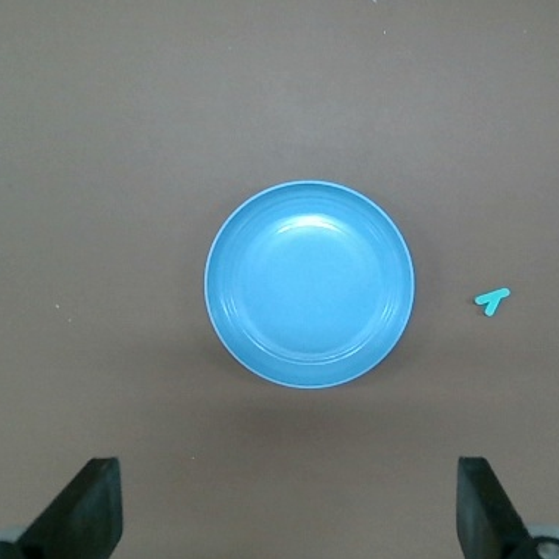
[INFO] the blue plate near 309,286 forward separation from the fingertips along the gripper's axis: 39.3 centimeters
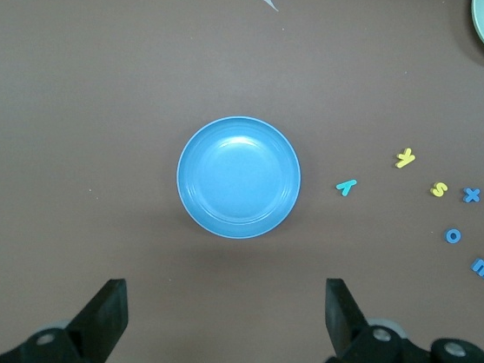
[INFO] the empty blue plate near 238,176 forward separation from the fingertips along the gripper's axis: 39.5 centimeters
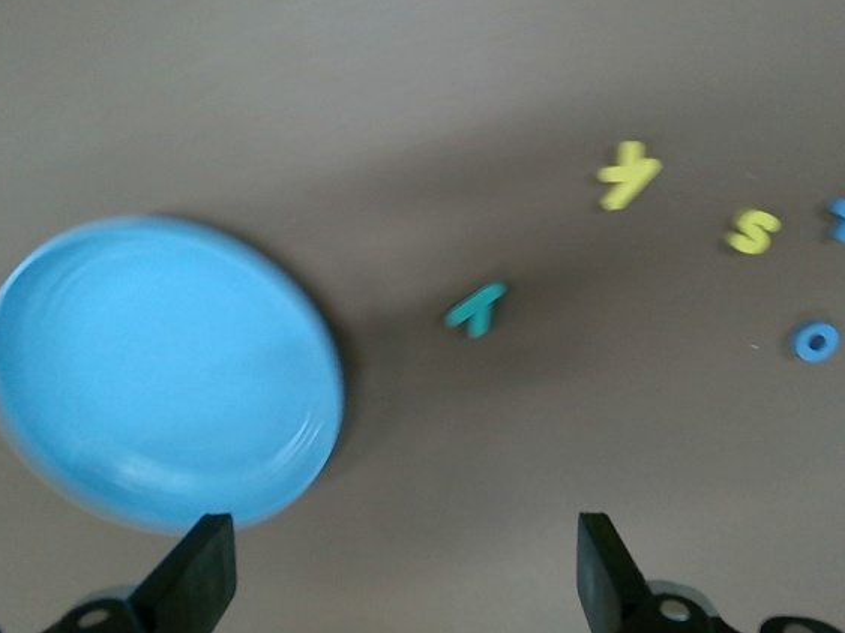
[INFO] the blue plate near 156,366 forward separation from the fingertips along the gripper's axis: 18.2 centimeters
